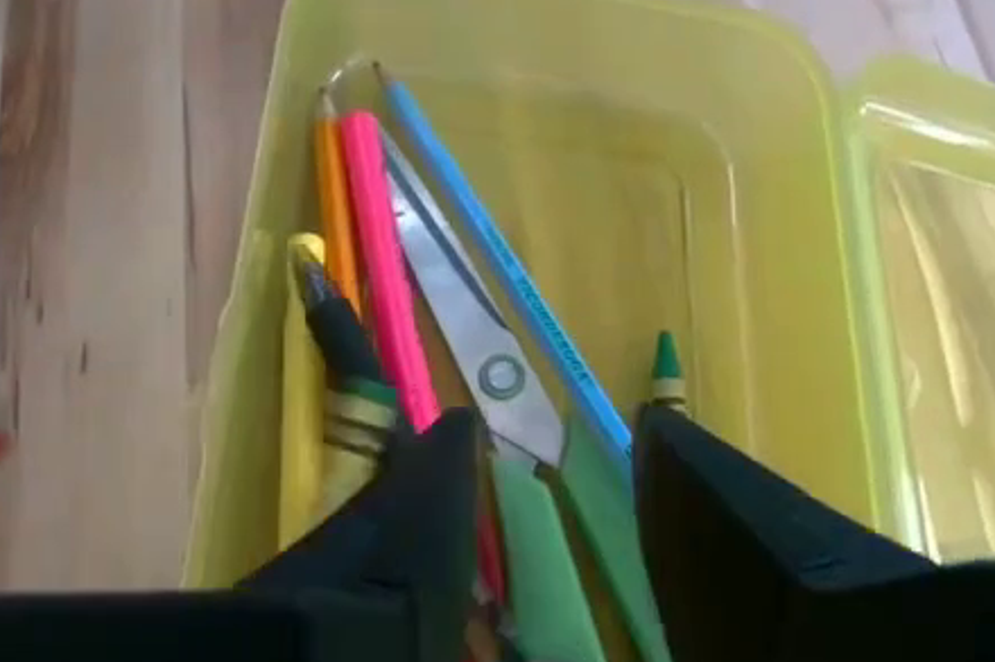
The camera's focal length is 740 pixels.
The lateral shift required before the jaws line up with the yellow crayon at 310,389 is 4.8 cm to the left.
To center the blue pencil at 503,272 on the tool axis, the gripper moves 0.5 cm to the left and 0.0 cm up.
In this image, the pink pencil at 394,308 sits on the gripper's left.
Along the tool axis, the yellow crayon at 310,389 sits beyond the tool tip by 5.1 cm.
